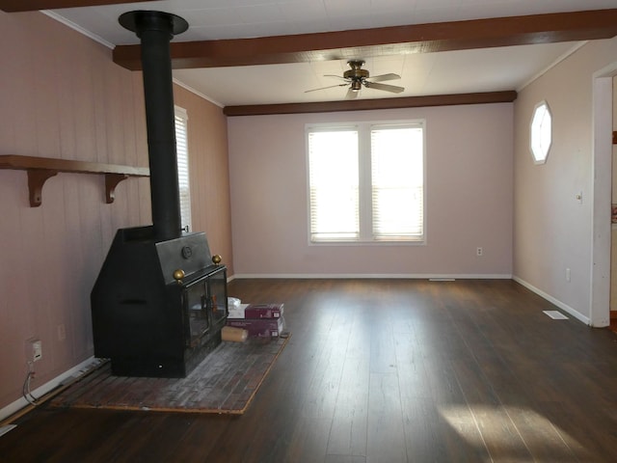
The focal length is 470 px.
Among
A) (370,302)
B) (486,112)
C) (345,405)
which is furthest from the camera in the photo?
(486,112)

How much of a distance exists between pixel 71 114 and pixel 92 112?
258mm

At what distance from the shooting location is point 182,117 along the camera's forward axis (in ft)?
17.7

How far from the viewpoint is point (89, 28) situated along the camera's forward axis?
11.5 ft

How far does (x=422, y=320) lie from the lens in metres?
4.59

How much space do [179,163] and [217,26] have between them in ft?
6.92

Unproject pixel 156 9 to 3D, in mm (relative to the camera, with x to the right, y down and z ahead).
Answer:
(-1052, -1540, 3248)

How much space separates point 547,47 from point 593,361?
285cm

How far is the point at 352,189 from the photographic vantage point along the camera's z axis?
6906 millimetres

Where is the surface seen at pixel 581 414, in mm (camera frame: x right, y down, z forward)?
(1532, 1024, 2627)

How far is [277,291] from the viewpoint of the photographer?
6145 millimetres

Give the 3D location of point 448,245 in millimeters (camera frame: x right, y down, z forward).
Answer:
(2020, 201, 6750)

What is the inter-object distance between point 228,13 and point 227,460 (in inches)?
112

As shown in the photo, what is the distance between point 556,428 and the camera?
248 centimetres

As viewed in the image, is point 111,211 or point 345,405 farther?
point 111,211

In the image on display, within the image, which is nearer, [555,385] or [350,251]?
[555,385]

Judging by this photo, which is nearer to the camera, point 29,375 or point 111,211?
point 29,375

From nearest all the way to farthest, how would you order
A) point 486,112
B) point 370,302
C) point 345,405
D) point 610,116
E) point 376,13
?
1. point 345,405
2. point 376,13
3. point 610,116
4. point 370,302
5. point 486,112

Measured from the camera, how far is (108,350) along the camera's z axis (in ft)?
10.7

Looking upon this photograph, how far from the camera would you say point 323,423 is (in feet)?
8.55

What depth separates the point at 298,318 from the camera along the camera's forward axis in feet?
15.7

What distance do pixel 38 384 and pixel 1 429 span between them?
429 millimetres

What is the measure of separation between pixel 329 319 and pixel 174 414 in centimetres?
221
